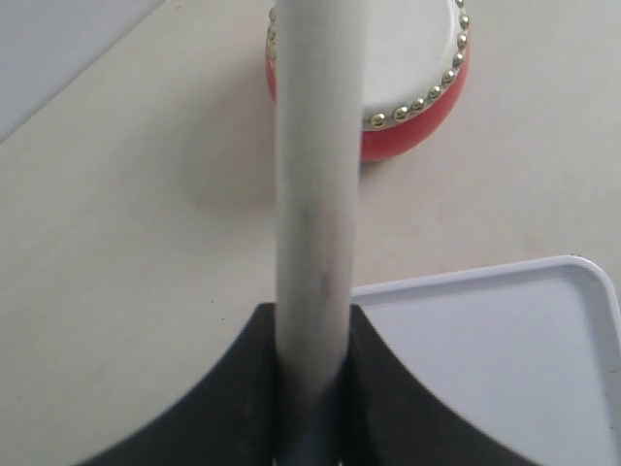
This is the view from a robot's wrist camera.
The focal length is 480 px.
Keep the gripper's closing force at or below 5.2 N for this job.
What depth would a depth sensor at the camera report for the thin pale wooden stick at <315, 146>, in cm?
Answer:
7.6
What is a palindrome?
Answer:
A palindrome is a word or phrase that reads the same forwards and backwards.
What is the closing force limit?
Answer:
5.2 N
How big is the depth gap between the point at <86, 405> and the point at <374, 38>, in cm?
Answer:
10.1
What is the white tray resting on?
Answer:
a pale beige surface
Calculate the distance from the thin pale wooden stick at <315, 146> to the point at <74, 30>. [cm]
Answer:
37.9
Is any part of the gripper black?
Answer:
yes, it is
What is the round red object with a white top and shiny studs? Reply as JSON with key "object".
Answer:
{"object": "toy drum"}
